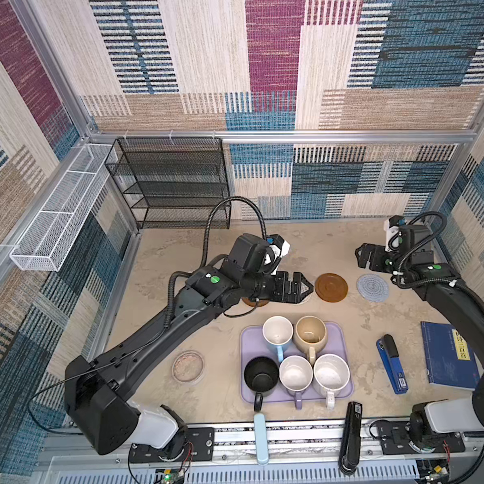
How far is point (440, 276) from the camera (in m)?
0.59
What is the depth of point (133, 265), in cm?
111.2
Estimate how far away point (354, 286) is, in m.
1.04
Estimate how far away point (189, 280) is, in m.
0.53
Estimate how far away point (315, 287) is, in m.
1.02
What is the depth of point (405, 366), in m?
0.86
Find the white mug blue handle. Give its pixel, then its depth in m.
(276, 330), 0.888 m
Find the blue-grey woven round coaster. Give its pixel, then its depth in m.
(372, 287), 1.026 m
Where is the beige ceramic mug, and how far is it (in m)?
(310, 334), 0.914 m
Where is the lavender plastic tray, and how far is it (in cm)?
(253, 343), 90.3 cm
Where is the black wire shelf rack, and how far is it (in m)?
(181, 185), 1.133 m
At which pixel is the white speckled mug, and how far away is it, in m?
(331, 371), 0.844 m
